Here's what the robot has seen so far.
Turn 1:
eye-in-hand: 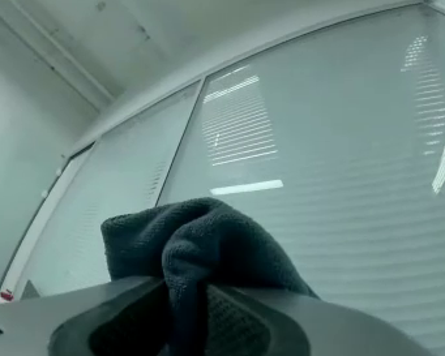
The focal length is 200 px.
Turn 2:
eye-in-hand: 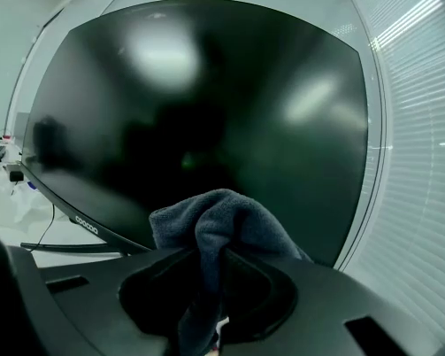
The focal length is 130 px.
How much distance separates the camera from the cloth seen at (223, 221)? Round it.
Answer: 9 cm
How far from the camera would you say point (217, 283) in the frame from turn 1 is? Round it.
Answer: 8 cm
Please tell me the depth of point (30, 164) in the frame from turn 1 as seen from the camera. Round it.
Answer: 179 cm
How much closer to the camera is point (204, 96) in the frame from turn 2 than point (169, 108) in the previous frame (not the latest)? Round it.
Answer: 103 cm
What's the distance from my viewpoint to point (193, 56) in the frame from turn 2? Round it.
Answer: 10 cm
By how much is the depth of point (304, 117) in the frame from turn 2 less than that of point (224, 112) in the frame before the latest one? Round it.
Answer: 68 cm
